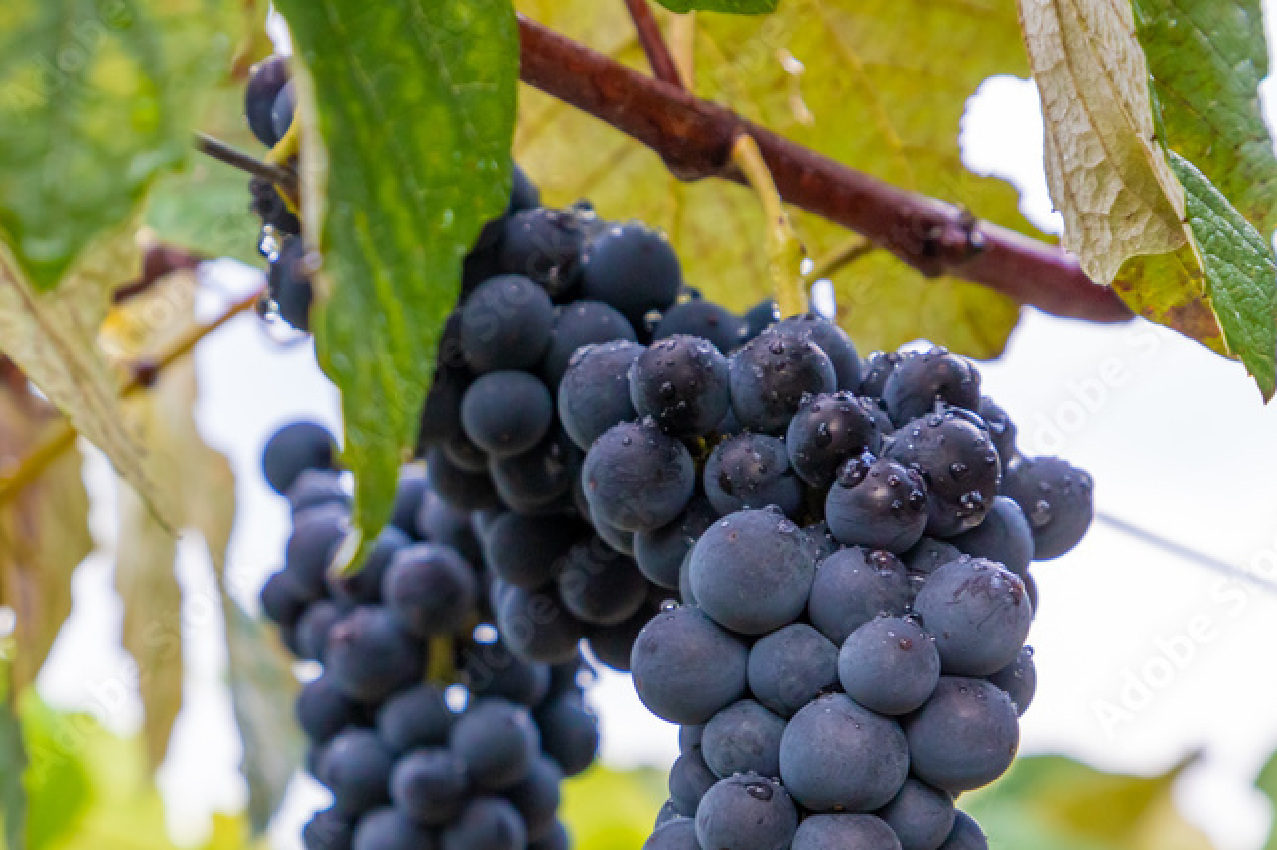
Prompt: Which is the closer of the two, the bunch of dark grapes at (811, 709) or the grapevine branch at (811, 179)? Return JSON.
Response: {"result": "bunch of dark grapes"}

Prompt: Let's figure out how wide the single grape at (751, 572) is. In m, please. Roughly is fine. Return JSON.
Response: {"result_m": 0.02}

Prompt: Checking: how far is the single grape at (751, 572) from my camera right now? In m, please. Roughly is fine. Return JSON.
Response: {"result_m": 0.32}

